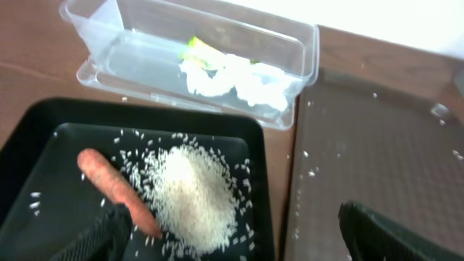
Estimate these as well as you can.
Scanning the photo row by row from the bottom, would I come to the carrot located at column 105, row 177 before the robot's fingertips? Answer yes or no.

no

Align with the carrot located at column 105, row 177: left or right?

left

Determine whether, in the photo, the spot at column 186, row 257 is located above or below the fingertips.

below

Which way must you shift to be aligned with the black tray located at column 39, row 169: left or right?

left

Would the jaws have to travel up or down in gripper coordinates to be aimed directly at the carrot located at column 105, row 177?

down

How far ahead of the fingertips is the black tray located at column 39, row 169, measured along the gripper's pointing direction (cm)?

14.4

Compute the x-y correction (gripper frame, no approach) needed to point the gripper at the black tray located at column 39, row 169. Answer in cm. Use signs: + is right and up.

-21.7, -8.1

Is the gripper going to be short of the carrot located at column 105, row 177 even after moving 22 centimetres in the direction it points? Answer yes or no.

no

